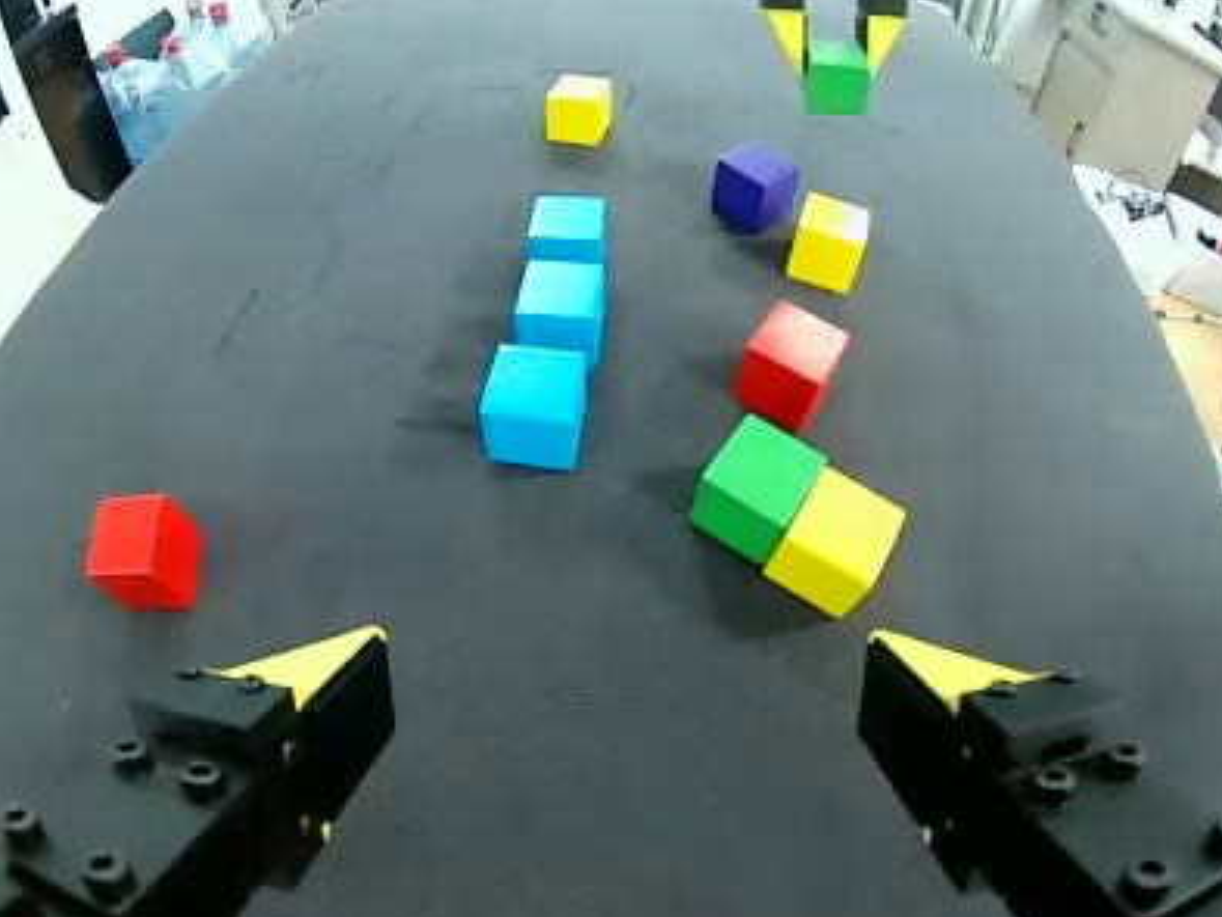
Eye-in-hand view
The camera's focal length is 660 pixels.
Input: width check, the green cube at <757, 483> vs 50 mm: is it wider
Format: JSON
Output: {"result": false}
Input: Quick one: is the blue cube at <536, 390> under 14 mm wide? Format: JSON
Output: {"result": false}
Input: Which one is closer up, the red cube at <797, 349> or the green cube at <757, 483>? Format: JSON
Output: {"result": "green cube"}
Input: Which would the camera see as farther away: the blue cube at <536, 390> or the yellow cube at <837, 542>? Format: JSON
Output: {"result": "blue cube"}
